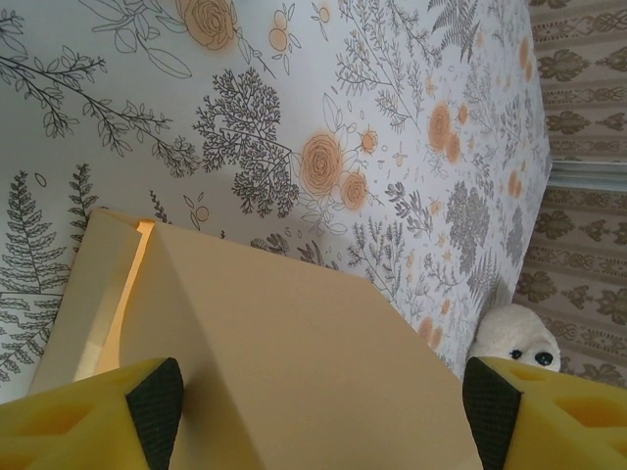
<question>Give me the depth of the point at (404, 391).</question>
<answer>The point at (404, 391) is at a depth of 139 millimeters.</answer>
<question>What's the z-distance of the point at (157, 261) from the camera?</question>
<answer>The distance between the camera and the point at (157, 261) comes out to 125 millimeters.</answer>
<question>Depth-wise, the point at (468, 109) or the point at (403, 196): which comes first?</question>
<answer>From the camera's viewpoint, the closer of the point at (468, 109) and the point at (403, 196) is the point at (403, 196).</answer>
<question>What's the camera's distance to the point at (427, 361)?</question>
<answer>The point at (427, 361) is at a depth of 180 millimeters.</answer>
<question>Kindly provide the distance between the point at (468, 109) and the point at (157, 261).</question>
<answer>Measured in 3D, the distance from the point at (468, 109) to the point at (157, 261) is 385 millimeters.</answer>
